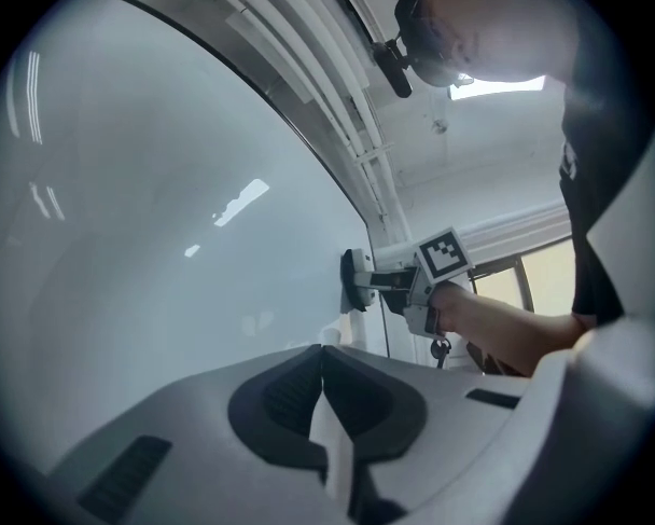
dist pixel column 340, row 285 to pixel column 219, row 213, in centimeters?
Approximately 22.4 cm.
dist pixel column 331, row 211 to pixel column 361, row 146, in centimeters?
Approximately 136.3 cm.
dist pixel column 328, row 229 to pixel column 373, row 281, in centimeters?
Approximately 12.6 cm.
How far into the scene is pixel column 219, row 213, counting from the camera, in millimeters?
114 mm, roughly.
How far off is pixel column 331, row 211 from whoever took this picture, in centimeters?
It's roughly 33.8 cm from the lens.
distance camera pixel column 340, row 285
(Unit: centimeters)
That's 29.1 cm.
